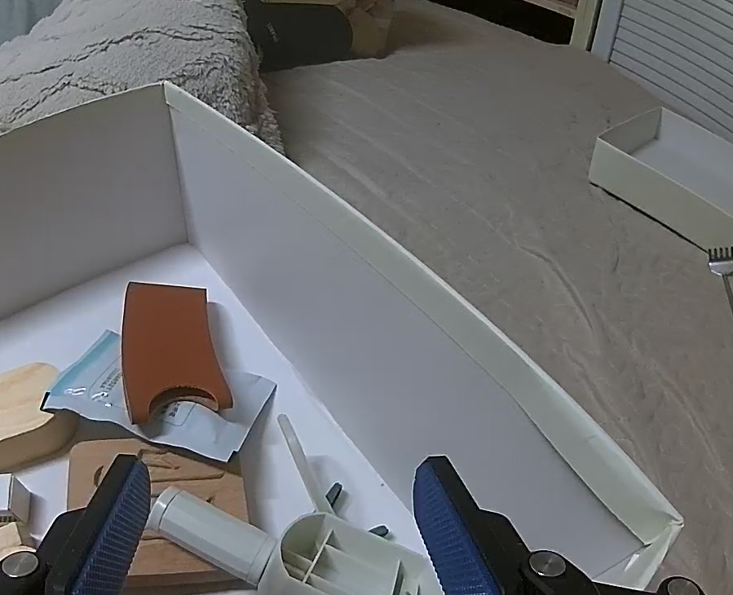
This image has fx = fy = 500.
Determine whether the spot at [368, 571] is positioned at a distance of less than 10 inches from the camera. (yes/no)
yes
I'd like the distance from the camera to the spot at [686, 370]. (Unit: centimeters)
30.3
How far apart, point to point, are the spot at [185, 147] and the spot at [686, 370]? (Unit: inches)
14.1
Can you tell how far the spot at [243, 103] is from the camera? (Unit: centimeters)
37.6
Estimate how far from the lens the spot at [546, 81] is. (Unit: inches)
28.5
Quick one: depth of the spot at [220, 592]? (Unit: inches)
6.6
